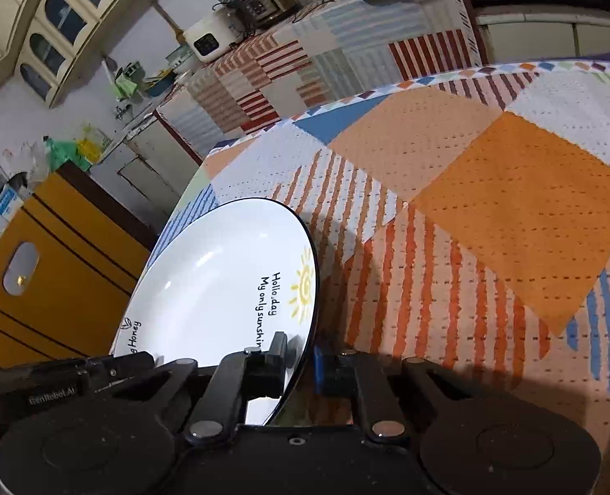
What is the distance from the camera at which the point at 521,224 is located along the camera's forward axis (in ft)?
0.463

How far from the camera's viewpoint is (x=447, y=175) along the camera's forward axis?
188 millimetres

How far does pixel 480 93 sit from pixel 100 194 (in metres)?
0.549

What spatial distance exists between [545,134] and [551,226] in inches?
3.33

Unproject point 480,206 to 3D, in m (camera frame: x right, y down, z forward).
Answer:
(0.104, -0.026, 0.162)

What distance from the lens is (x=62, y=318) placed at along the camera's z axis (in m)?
0.390

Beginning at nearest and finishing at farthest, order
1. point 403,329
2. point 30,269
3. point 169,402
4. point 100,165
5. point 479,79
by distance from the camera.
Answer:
1. point 169,402
2. point 403,329
3. point 479,79
4. point 30,269
5. point 100,165

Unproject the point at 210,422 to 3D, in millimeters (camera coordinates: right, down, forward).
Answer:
(-20, 37, 55)

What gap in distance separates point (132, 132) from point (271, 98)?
2.835 ft

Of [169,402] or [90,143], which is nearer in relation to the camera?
[169,402]

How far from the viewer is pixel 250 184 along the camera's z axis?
314mm

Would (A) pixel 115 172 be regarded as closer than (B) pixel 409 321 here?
No

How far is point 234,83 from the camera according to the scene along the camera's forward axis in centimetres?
107.6

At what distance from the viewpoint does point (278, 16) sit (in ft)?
3.224

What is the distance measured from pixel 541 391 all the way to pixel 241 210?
0.214 metres

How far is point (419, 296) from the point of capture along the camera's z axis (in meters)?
0.154

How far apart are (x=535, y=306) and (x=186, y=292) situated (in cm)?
24.3

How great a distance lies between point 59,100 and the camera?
1.539m

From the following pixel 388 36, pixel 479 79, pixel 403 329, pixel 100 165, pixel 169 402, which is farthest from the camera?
pixel 100 165

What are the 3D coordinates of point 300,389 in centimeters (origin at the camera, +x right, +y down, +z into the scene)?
(-0.2, 7.6, 15.3)

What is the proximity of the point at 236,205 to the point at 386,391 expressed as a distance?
179mm

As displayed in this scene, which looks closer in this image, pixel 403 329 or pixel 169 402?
pixel 169 402

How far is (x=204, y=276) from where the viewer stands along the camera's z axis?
0.765 feet
